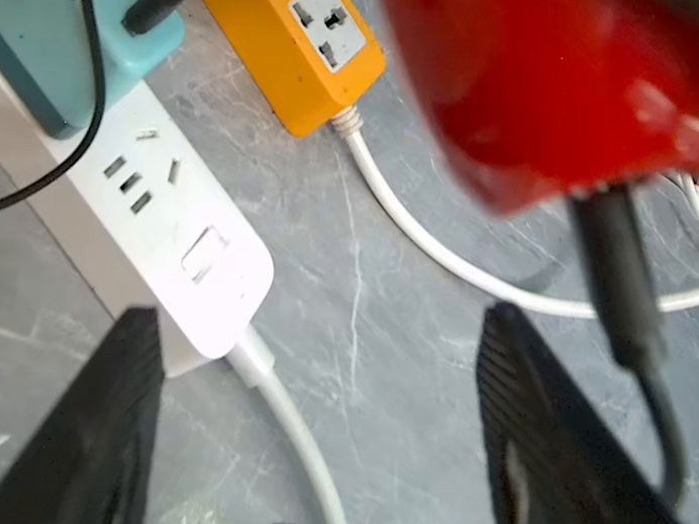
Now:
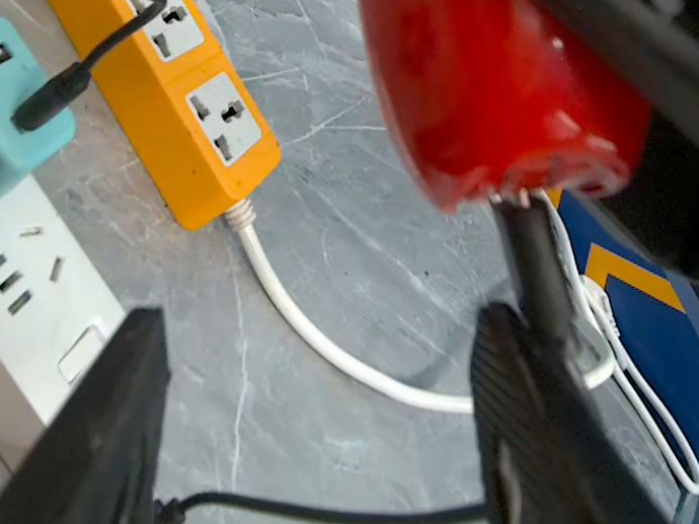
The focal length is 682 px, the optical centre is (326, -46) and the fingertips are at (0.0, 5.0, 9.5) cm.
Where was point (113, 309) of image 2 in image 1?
[231, 211]
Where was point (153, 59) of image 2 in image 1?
out of view
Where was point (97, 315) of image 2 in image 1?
[215, 217]
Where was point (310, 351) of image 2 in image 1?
[421, 254]
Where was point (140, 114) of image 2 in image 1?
[243, 21]
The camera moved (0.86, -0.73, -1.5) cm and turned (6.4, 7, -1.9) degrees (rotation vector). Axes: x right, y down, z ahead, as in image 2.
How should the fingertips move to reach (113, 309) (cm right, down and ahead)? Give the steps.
Same point in image 1: (231, 211)
Lens distortion: small
Without the rotation = (231, 211) rotated by (-6.4, -7, 1.9) degrees = (126, 306)
Disparity in x = 126 - 113 = 13 px
Pixels from centre = 126 - 326 = -200 px
Depth = (focal length * move right - pixels from centre * move ahead) / disparity = (682 * 0.86 - (-200) * (-1.5)) / 13 = (586.52 - 300) / 13 = 286.52 / 13 = 22.0 cm
Right of the camera ≈ -6.9 cm
Down from the camera ≈ 10.8 cm
Offset = (right, down, depth) - fingertips = (-6.9, 10.8, 22.0) - (0.0, 5.0, 9.5) = (-6.9, 5.8, 12.5) cm
Between the fingers? no
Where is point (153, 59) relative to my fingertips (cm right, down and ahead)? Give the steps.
Same point in image 1: out of view, so can't triangulate
Estimated depth ≈ 29.0 cm
Right of the camera ≈ -7.3 cm
Down from the camera ≈ 4.2 cm
Offset = (right, down, depth) - fingertips = (-7.3, 4.2, 29.0) - (0.0, 5.0, 9.5) = (-7.3, -0.8, 19.5) cm
Between the fingers? no
